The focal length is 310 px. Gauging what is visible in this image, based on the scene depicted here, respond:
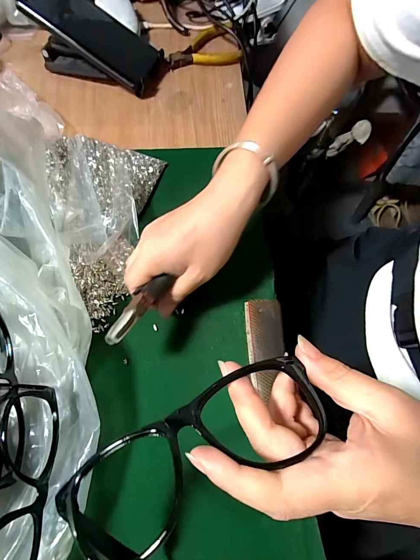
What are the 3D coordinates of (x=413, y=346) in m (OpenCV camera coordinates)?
(0.177, 0.063, 0.297)

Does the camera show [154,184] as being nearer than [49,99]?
Yes

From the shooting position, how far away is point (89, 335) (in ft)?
0.803

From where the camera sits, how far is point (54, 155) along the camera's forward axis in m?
0.313

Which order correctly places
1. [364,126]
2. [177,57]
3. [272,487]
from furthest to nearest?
[364,126], [177,57], [272,487]

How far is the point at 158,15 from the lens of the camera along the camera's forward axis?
0.492 metres

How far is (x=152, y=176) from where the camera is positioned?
0.352m

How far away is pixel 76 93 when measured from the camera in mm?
416

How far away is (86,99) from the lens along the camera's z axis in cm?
41.5

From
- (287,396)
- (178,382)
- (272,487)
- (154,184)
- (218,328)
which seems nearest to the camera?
(272,487)

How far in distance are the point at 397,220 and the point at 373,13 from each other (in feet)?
4.013

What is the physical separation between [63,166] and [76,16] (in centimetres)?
22.4

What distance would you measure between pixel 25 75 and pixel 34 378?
41.0 centimetres

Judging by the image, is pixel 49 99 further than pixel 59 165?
Yes

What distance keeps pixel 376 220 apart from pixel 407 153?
13.12 inches

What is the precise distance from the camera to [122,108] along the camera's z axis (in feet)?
1.342

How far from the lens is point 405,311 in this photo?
0.308 m

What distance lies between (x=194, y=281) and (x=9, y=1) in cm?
49.7

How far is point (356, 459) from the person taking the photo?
0.128 metres

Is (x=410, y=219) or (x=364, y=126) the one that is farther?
(x=410, y=219)

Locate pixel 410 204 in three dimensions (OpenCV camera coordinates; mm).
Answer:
(735, -268, 1313)

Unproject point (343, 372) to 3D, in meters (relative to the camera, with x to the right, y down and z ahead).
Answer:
(0.066, 0.050, 0.165)
